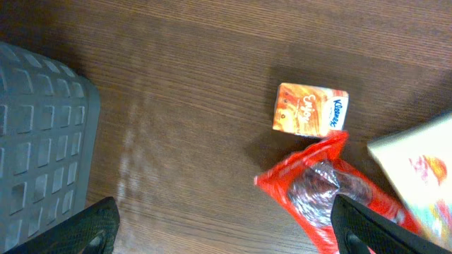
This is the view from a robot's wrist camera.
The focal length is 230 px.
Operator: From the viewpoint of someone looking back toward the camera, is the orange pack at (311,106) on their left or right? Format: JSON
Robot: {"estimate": "left"}
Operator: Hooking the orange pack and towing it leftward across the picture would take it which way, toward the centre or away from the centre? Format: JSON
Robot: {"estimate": "toward the centre"}
